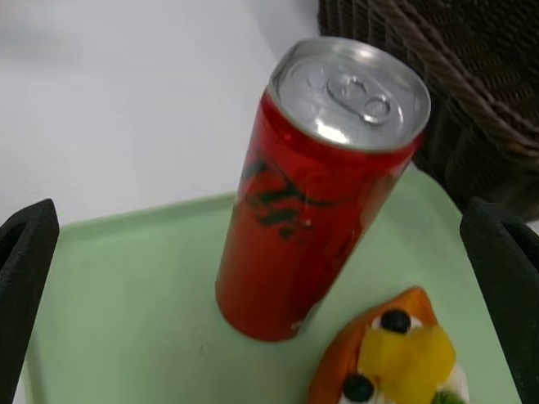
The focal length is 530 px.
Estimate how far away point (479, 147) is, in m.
0.28
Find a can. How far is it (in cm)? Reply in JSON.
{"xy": [343, 103], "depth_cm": 17.2}
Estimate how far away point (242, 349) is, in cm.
27.8
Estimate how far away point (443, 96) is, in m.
0.29
